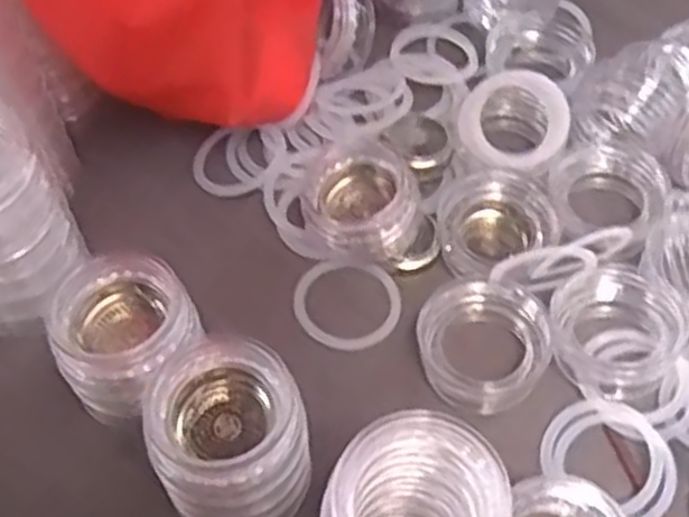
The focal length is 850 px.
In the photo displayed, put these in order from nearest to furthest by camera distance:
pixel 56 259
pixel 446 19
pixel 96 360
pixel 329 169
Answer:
1. pixel 96 360
2. pixel 56 259
3. pixel 329 169
4. pixel 446 19

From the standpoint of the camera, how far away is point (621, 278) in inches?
17.37

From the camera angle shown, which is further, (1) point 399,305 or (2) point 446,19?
(2) point 446,19

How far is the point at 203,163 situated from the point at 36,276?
13.6cm

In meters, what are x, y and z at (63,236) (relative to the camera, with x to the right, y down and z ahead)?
(-0.144, -0.011, 0.440)

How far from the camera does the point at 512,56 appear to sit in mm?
579

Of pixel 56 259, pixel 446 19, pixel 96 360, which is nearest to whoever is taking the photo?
pixel 96 360

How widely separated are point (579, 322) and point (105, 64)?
0.282 metres

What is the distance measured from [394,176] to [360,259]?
0.168ft

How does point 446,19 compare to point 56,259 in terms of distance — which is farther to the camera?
point 446,19

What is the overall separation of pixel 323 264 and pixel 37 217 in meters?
0.158

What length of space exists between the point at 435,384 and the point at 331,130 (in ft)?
0.592

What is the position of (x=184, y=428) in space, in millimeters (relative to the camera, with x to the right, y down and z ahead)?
(-70, 75, 376)

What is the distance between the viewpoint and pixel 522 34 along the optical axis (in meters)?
0.558

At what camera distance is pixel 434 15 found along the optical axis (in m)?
0.599

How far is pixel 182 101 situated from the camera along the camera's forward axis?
0.469 m

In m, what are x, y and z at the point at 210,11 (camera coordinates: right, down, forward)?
(-0.065, -0.120, 0.415)

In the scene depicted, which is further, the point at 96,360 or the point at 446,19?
the point at 446,19

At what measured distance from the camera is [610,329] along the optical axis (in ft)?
1.519

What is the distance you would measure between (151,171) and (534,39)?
26.4cm

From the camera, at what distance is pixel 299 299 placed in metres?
0.482

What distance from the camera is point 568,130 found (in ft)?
1.642

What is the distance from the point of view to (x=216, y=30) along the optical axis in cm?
42.9
